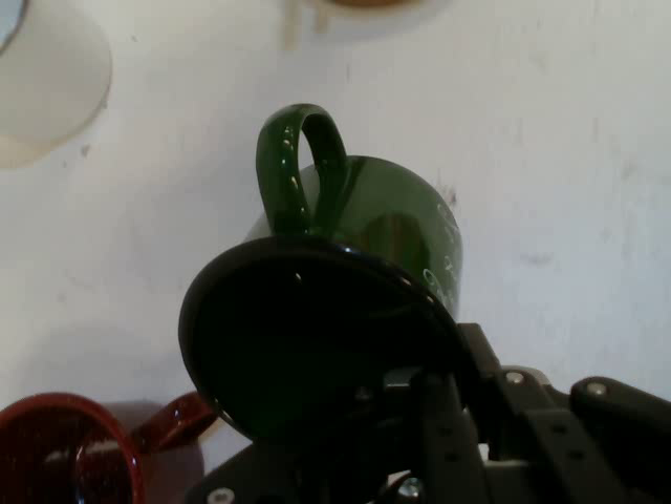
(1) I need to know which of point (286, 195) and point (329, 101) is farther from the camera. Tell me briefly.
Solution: Comparing how far point (286, 195) and point (329, 101) are from the camera, the farther is point (329, 101).
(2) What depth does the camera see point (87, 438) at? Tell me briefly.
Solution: From the lens, point (87, 438) is about 38.7cm away.
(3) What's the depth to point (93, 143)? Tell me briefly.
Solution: The depth of point (93, 143) is 43.9cm.
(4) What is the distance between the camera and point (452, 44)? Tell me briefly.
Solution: Seen from the camera, point (452, 44) lies at a depth of 40.3cm.
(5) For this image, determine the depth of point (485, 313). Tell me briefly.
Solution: Relative to the camera, point (485, 313) sits at a depth of 36.2cm.
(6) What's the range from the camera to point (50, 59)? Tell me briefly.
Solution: Point (50, 59) is at a depth of 38.3cm.
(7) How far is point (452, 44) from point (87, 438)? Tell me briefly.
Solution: distance from point (452, 44) to point (87, 438) is roughly 33.1cm
